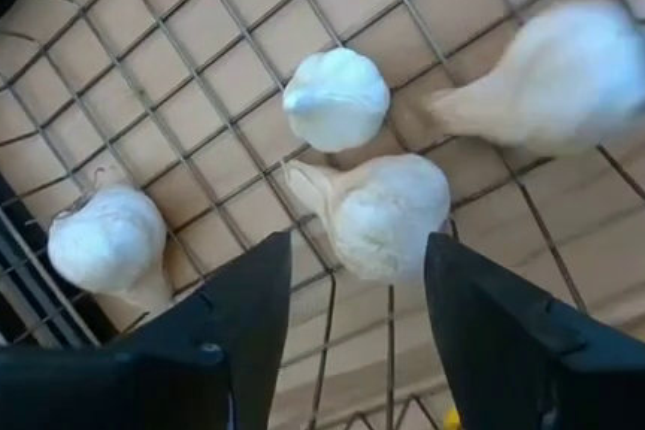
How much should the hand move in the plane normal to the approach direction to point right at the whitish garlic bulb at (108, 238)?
left: 92mm, down: 35mm
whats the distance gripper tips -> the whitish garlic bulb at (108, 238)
122mm
